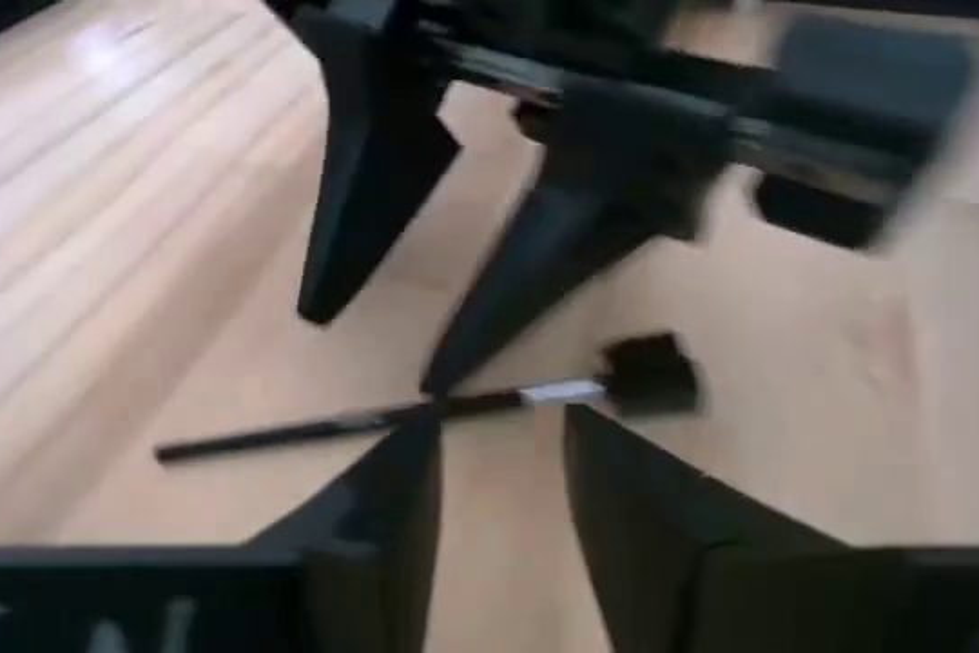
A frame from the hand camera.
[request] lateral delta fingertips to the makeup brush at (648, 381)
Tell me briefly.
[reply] Close to 4.5 centimeters to the right.
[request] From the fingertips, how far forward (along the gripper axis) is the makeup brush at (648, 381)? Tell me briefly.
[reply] 5.5 centimeters forward.
